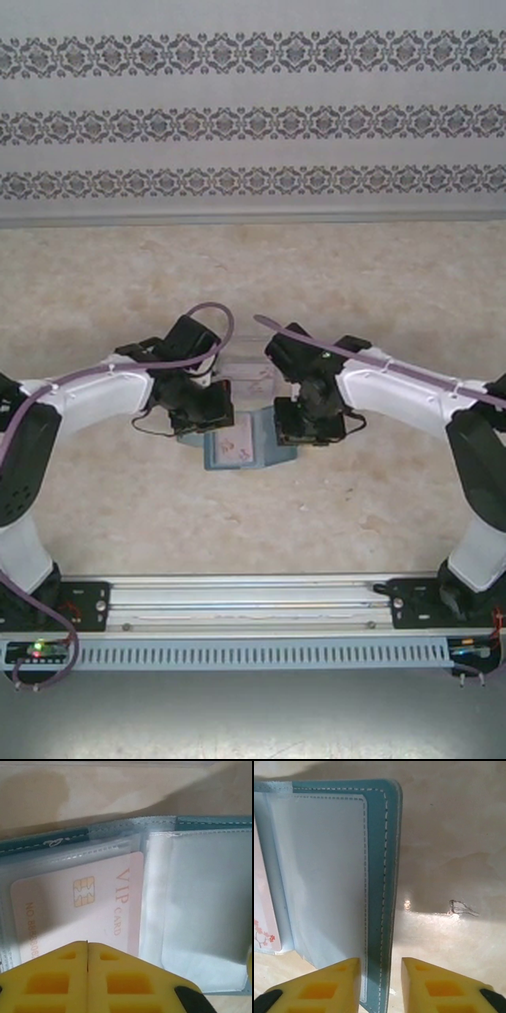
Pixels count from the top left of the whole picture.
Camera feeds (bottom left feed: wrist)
Say the move that gets the fingers lined up with the pinkish VIP card at 76,895. Measure in inches.
0.2 inches to the left and 0.5 inches up.
How far to go forward till I'm level with the pinkish VIP card at 76,895? Measure in inches.
0.7 inches.
